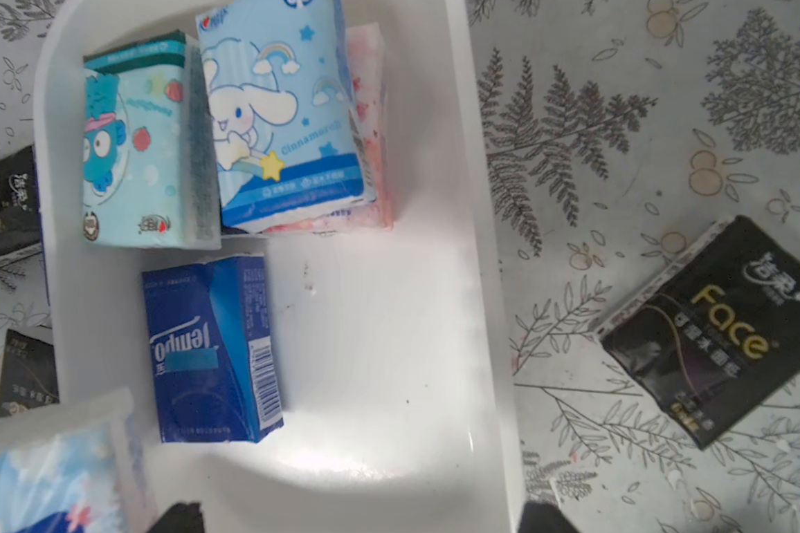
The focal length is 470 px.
1. Suppose the pink packet located at (364, 43) leans over sideways onto the black packet located at (733, 317). Which side of the pink packet located at (364, 43) should be propped, right or left, camera's view?
right
2. A point further along the ray from the black packet located at (733, 317) past the pink packet located at (364, 43) lies on which side of the pink packet located at (364, 43), left or right?
left
3. With y pointing up, when moving the mouse from the black packet located at (733, 317) to the pink packet located at (364, 43), is the vertical offset positive or negative?
positive
4. If you swept your eyes down from the top edge of the picture, which of the black packet located at (733, 317) or the pink packet located at (364, 43) would you come to first?
the pink packet
